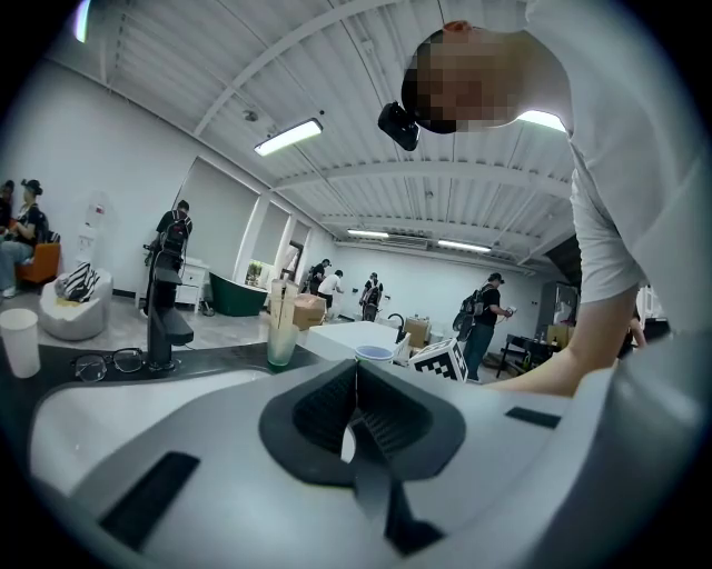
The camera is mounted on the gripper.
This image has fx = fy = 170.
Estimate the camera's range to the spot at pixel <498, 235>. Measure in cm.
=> 274.5 cm
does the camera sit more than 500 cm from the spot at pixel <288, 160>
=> Nope
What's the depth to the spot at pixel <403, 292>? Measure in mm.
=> 4594 mm
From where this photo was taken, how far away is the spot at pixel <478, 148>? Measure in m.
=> 1.363 m
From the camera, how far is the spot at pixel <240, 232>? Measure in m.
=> 3.031 m
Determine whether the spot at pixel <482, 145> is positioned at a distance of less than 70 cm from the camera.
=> Nope
